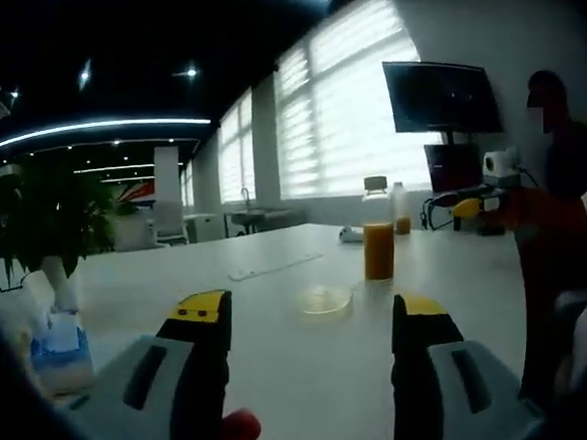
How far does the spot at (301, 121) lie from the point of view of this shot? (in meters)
About 2.02 metres
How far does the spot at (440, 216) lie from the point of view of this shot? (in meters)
About 1.08 metres
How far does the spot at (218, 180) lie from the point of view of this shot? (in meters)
About 4.23 metres
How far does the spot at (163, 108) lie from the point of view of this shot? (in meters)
About 2.93 metres
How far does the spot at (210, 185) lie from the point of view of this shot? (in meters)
About 4.69 metres
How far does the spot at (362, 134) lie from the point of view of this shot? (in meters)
About 1.49 metres
